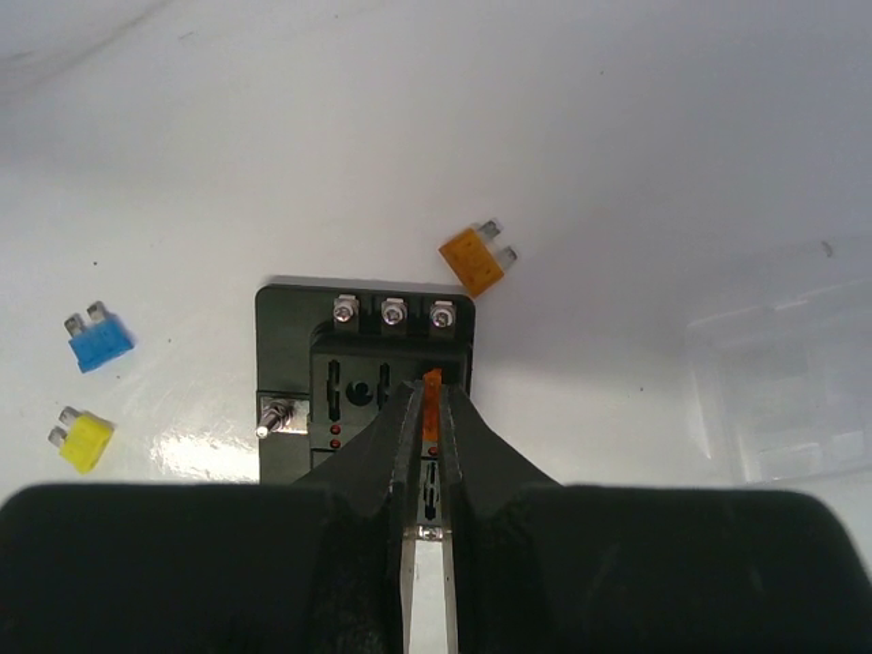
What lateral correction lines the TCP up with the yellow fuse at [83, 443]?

left: 12.1 cm

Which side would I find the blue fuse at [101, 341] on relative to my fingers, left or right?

left

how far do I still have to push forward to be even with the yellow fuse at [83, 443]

0.8 cm

